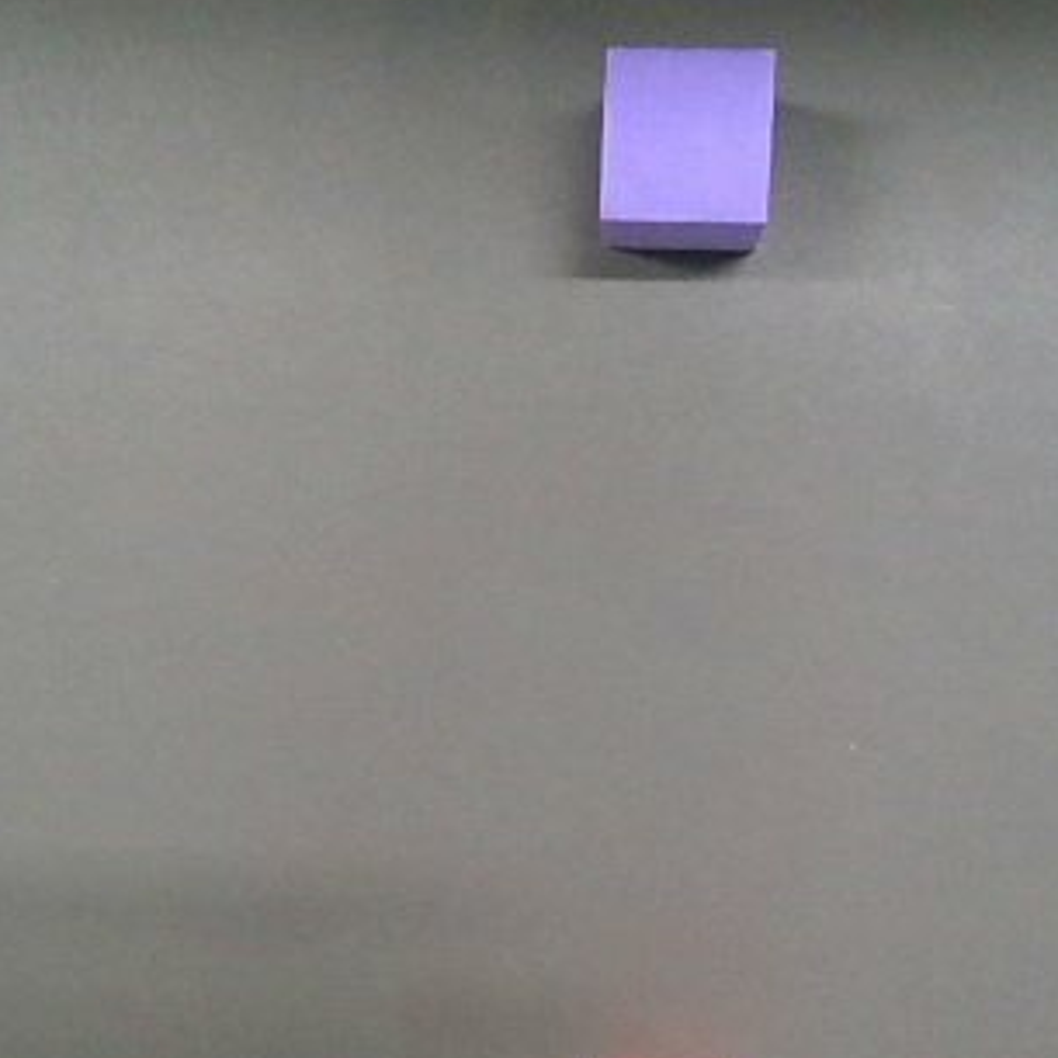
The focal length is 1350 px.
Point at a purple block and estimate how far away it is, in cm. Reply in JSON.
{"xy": [688, 140], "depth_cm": 48.0}
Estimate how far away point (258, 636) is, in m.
0.583
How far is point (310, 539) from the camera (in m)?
0.574
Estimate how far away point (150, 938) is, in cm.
61.0
